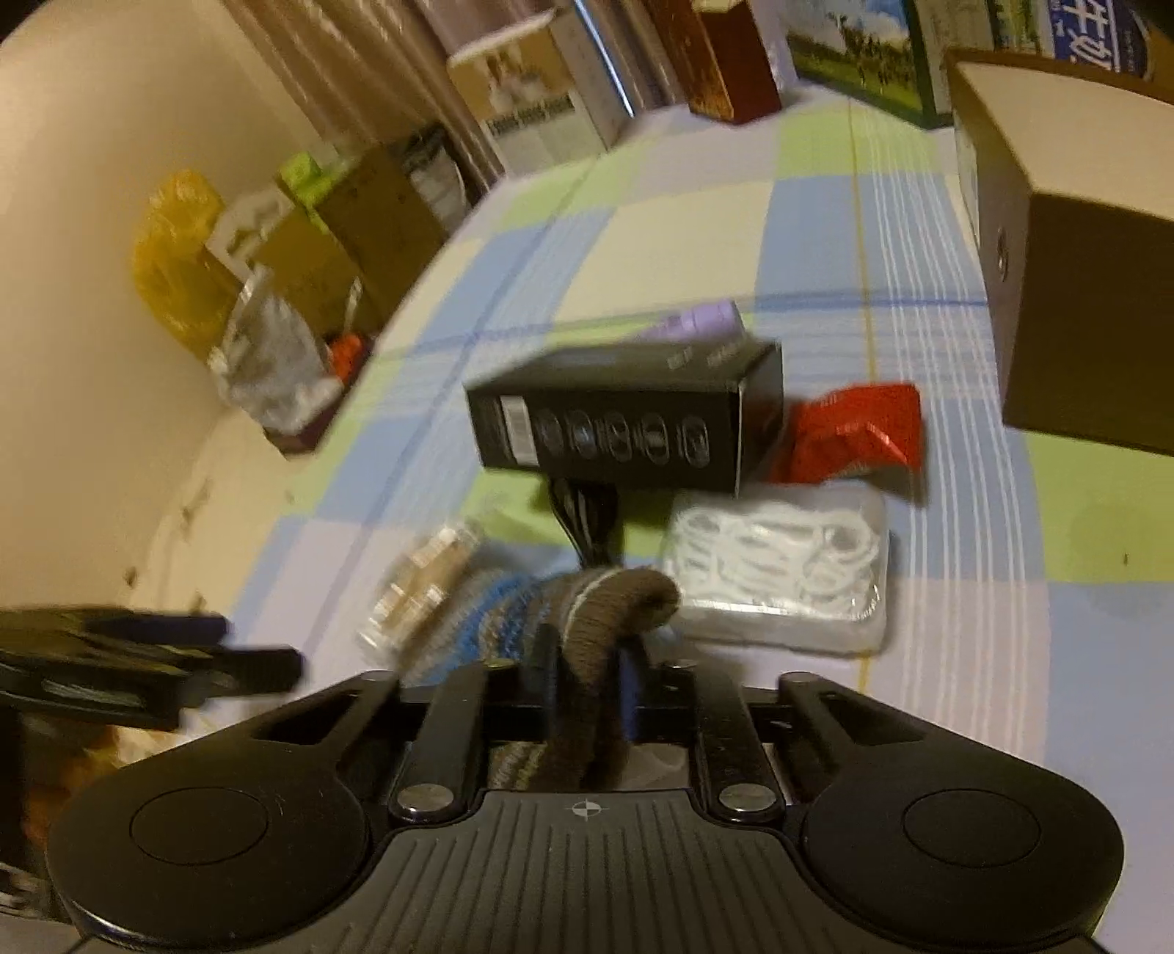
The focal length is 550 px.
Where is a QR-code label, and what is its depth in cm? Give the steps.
Location: (519, 432)
Edges: (512, 396), (526, 464)
Size in pixels = sqrt((526 - 512)^2 + (464 - 396)^2) = 69 px
Actual size ≈ 3.2 cm
Depth = focal length * actual size / size in pixels = 550 * 3.2 / 69 = 25.5 cm
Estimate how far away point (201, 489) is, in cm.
123.2
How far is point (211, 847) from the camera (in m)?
0.040
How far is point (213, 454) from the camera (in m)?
1.313
